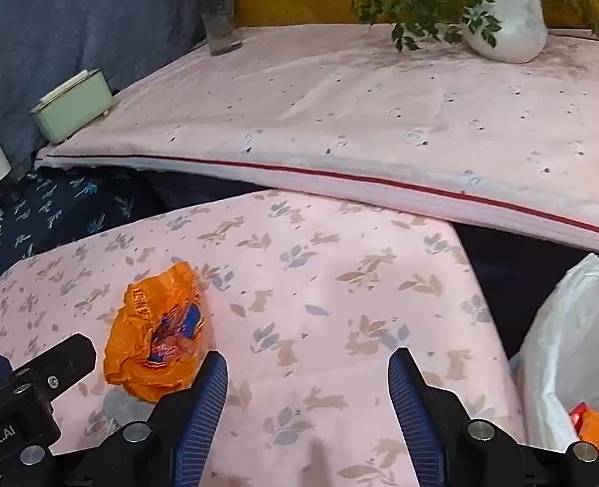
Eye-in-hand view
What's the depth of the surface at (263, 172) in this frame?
40.7 cm
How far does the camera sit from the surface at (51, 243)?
58.1 cm
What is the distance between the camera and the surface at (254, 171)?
41.4 cm
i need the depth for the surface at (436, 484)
6.4 cm
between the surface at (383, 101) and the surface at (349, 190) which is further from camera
The surface at (383, 101)
